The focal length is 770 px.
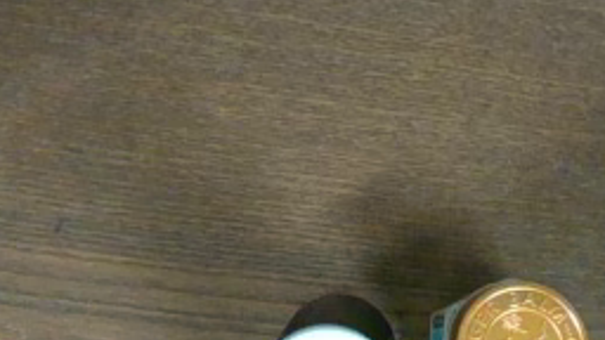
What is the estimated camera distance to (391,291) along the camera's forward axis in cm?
27.0

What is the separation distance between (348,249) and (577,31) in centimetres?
11.9

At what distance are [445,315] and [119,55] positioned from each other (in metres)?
0.153

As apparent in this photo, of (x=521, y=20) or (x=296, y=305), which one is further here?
(x=521, y=20)

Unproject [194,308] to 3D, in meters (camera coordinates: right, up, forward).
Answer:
(-0.038, -0.049, 0.269)

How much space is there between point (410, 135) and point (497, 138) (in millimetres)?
32

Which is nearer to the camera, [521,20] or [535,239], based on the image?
[535,239]

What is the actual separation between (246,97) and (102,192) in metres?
0.063

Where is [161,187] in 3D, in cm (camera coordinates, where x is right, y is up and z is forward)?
(-5.1, -0.7, 28.1)

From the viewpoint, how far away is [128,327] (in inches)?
10.55

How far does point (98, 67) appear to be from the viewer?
0.960 ft

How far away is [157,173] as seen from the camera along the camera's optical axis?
28.2cm

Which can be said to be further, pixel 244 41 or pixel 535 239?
pixel 244 41

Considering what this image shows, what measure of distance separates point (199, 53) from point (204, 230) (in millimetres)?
67

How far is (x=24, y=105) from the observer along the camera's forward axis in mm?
289

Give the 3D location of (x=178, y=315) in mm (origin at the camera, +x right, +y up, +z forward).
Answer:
(-44, -52, 269)

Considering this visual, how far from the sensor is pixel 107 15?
0.298m

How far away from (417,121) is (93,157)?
0.119 meters

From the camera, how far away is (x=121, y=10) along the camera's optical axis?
11.74 inches

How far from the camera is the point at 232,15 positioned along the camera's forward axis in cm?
29.7

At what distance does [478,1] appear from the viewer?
29.7 centimetres
